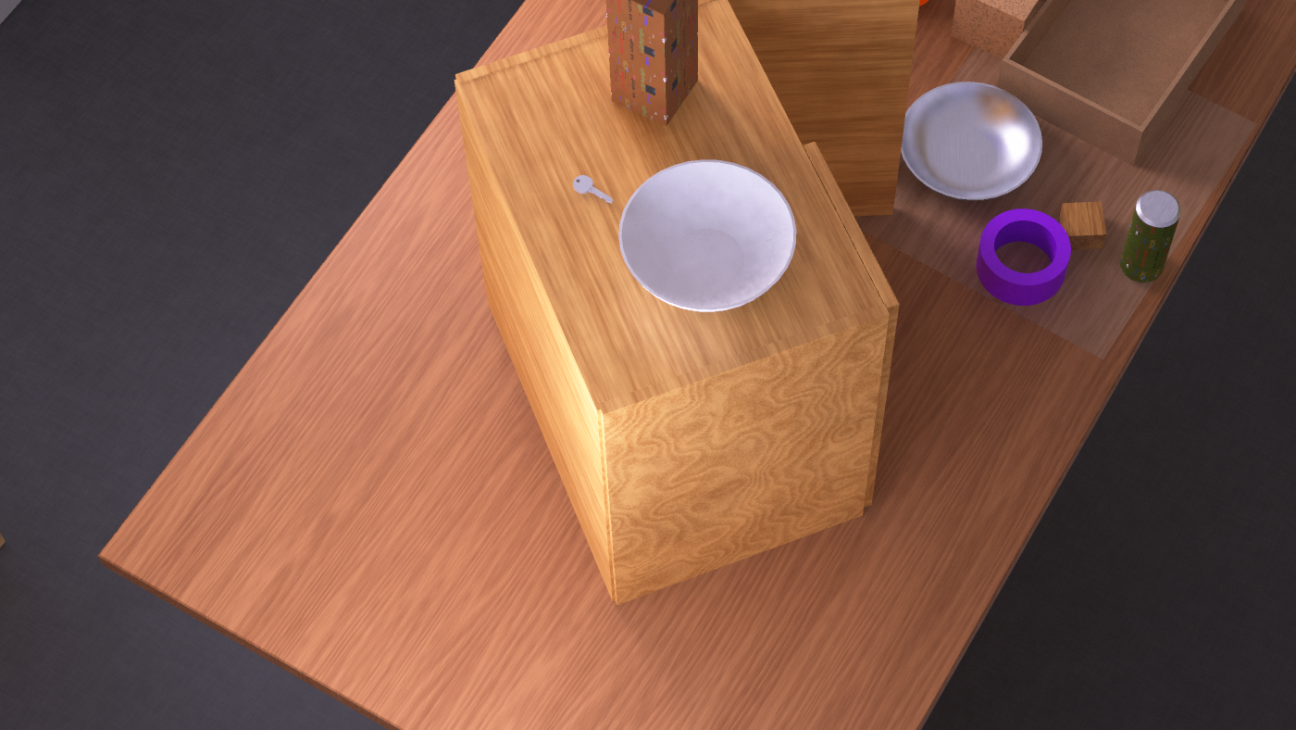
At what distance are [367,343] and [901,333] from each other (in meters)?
0.650

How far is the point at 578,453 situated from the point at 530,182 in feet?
1.022

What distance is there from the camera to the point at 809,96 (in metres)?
2.788

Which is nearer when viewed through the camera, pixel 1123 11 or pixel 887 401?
pixel 887 401

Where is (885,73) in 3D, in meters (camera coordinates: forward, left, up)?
(2.754, -0.272, 0.333)

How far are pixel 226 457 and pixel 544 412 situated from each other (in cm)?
39.6

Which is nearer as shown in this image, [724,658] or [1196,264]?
[724,658]

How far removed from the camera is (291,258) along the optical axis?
3966mm

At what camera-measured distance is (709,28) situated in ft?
8.501

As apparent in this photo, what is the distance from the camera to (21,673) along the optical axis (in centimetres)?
361.3

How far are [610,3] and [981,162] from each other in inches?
31.67

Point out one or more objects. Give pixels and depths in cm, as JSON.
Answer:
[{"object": "bowl", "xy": [707, 235], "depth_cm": 245.7}]

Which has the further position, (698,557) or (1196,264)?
(1196,264)

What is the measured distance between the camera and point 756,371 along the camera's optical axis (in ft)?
7.903

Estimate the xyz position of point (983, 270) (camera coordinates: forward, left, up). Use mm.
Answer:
(2941, -410, 115)

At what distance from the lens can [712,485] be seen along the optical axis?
2592mm

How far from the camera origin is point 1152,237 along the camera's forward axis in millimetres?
2867

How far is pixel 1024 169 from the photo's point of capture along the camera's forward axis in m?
3.019
